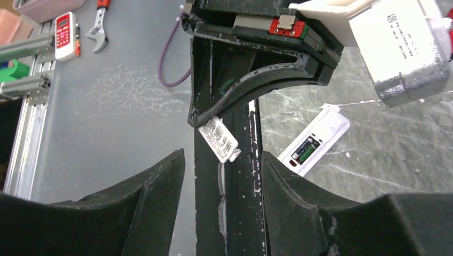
Compared with the jaws, is the remote control on the left or the right? Use a full sentence. -> Relative to the gripper, the remote control is on the right.
Along the gripper's pointing direction, how far is the fingertip plane from the remote control? Use a full sentence. -> Projected onto the approach axis, the distance from the fingertips to the remote control comes to 0.139 metres.
